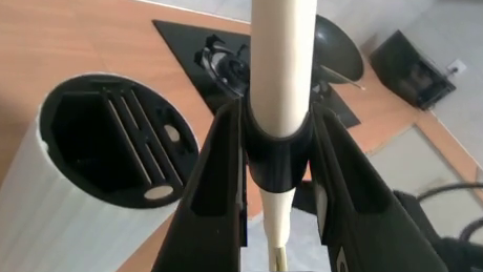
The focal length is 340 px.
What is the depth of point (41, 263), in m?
0.28
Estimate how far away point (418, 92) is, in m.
1.50
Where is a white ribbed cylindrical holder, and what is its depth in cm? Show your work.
Pixel: (63, 218)
Edge pixels: (14, 159), (154, 229)
Size in the image = √((154 - 14)² + (229 - 159)²) = 157 px
Actual size ≈ 11.7 cm
Depth = focal length · actual size / size in the image = 340 · 11.7 / 157 = 25.3 cm
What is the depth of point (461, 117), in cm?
158.5
